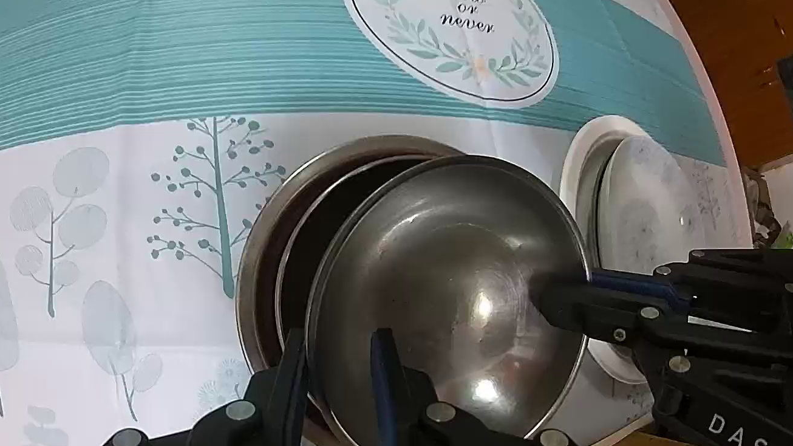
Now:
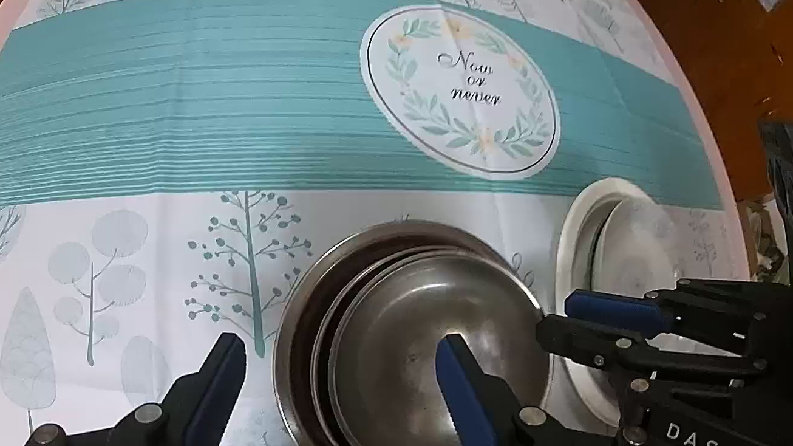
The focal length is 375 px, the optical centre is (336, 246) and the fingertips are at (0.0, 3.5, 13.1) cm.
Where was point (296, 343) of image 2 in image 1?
[264, 276]
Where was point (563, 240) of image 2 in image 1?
[566, 174]
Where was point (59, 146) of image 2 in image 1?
[23, 90]
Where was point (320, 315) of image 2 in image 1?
[287, 239]
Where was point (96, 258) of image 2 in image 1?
[56, 201]
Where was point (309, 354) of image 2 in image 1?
[274, 284]
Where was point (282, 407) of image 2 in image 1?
[246, 351]
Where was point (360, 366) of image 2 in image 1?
[346, 318]
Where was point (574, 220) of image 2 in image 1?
[577, 154]
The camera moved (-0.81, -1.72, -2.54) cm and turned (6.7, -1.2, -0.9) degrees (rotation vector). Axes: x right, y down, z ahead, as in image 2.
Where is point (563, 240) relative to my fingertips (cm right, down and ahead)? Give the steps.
Same point in image 1: (566, 174)
Lens distortion: too large to triangulate
Depth: about 25.1 cm
Right of the camera: about 17.5 cm
Down from the camera: about -0.5 cm
From the fingertips = (right, down, depth) - fingertips = (17.5, -0.5, 25.1) - (0.0, 3.5, 13.1) = (17.5, -4.0, 12.0) cm
If I closed now, would that point be between the fingertips? no
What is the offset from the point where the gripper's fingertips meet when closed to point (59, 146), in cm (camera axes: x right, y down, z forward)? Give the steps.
Same point in image 1: (23, 90)
Lens distortion: too large to triangulate
Depth: about 23.0 cm
Right of the camera: about -22.1 cm
Down from the camera: about -8.0 cm
From the fingertips = (right, down, depth) - fingertips = (-22.1, -8.0, 23.0) - (0.0, 3.5, 13.1) = (-22.1, -11.5, 9.9) cm
If I closed now, would that point be between the fingertips? no
